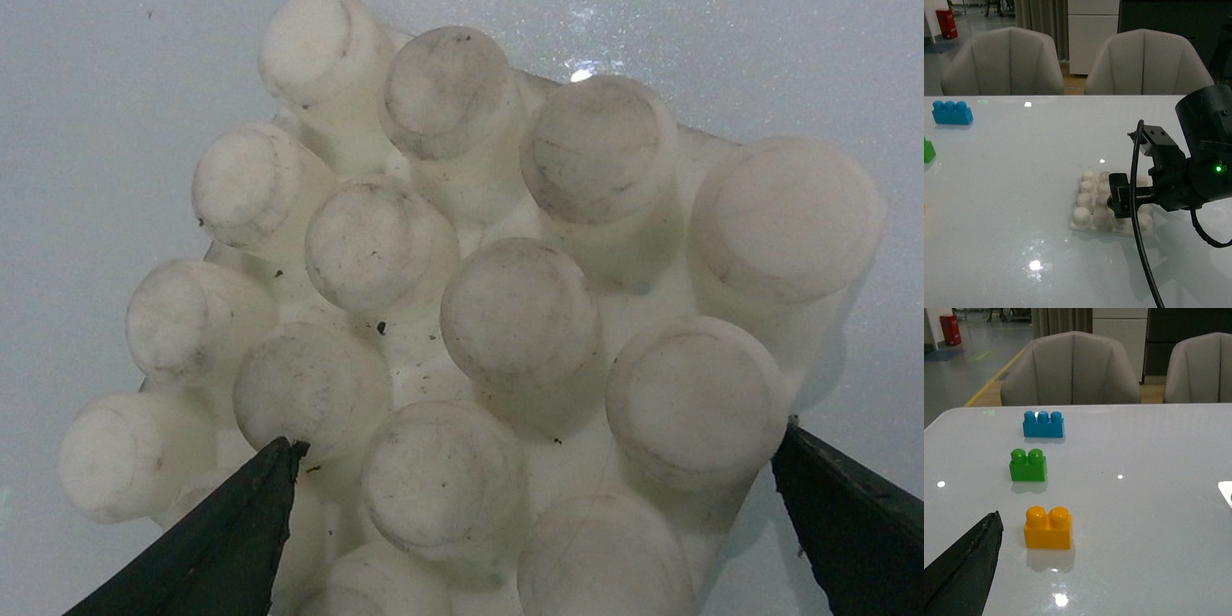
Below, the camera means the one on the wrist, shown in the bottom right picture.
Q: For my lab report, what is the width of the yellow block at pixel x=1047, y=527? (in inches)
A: roughly 2.5 in
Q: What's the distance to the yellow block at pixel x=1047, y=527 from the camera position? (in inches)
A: roughly 15.2 in
